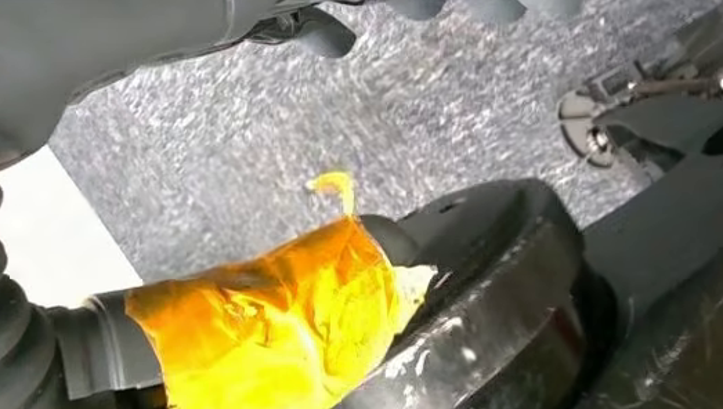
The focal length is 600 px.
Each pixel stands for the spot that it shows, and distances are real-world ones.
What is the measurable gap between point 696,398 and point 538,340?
47 mm

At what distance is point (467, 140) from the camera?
0.92 m

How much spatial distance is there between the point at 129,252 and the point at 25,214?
25.2 centimetres

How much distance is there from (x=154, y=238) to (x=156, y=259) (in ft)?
0.21

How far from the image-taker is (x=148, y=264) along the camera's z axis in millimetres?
1567

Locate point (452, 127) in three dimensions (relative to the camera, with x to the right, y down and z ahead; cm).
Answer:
(14.5, -12.0, 92.6)

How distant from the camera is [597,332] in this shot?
16.1 centimetres

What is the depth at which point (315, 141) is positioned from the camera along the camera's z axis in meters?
1.10

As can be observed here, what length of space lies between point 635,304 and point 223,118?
109.9cm

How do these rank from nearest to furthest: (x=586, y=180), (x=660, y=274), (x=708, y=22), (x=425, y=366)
(x=425, y=366)
(x=660, y=274)
(x=708, y=22)
(x=586, y=180)

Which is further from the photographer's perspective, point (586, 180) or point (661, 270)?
point (586, 180)

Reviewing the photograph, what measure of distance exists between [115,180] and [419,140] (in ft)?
2.76

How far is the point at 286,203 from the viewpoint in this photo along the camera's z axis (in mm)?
1209

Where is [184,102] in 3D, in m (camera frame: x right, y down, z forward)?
(-0.349, -0.205, 1.226)

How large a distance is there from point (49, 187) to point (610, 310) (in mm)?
1622

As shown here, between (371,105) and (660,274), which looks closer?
(660,274)

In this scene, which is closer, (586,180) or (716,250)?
(716,250)

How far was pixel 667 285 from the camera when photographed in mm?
168

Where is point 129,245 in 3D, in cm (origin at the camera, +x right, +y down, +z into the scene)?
(-57.7, 10.0, 157.1)

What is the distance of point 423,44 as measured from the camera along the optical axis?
2.920ft

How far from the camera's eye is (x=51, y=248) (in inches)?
61.32

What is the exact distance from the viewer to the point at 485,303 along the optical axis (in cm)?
13.8

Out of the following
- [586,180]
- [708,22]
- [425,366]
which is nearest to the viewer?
[425,366]
